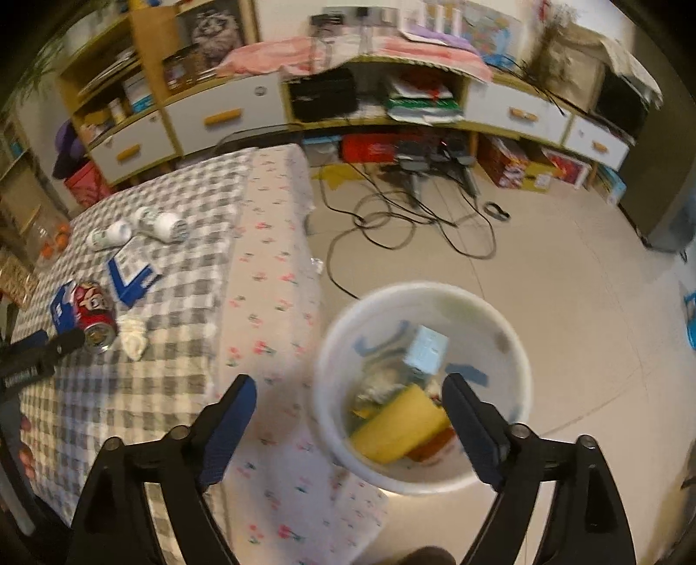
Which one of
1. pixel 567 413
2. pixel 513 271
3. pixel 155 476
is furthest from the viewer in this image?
pixel 513 271

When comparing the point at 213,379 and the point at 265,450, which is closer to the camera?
the point at 265,450

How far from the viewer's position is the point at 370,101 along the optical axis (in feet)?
2.314

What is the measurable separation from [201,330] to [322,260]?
0.455m

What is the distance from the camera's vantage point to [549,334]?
52.8 centimetres

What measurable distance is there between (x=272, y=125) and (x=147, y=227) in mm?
571

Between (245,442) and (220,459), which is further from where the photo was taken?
(245,442)

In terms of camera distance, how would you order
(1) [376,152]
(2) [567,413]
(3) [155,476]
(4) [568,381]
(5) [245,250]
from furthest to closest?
1. (1) [376,152]
2. (4) [568,381]
3. (2) [567,413]
4. (5) [245,250]
5. (3) [155,476]

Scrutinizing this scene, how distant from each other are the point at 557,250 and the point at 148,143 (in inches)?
54.10

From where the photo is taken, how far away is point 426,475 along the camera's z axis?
191 millimetres

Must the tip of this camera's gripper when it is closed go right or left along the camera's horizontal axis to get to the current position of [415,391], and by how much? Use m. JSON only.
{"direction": "right", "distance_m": 0.064}

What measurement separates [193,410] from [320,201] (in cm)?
70.5

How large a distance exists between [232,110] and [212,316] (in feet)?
2.275

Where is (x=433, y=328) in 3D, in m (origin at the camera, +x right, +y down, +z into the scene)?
(0.093, 0.025, 0.285)

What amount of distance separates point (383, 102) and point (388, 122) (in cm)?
10.5

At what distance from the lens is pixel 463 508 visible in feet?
1.204

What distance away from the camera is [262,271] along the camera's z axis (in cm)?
25.4

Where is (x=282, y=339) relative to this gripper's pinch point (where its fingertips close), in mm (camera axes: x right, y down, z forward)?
(-56, -9, 87)

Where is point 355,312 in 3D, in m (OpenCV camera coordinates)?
(0.005, 0.006, 0.236)

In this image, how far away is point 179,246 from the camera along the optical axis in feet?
0.897

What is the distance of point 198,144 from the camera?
2.068 feet

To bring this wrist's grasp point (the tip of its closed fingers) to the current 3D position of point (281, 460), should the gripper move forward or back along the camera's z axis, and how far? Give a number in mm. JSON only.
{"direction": "forward", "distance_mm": 38}

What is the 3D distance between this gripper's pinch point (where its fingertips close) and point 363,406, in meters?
0.216

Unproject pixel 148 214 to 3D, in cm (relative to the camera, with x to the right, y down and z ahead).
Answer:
(-26.1, -11.8, 26.1)

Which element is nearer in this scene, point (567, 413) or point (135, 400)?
point (135, 400)

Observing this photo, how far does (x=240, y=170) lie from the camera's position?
1.129 feet

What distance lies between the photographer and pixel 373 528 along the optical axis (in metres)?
0.218
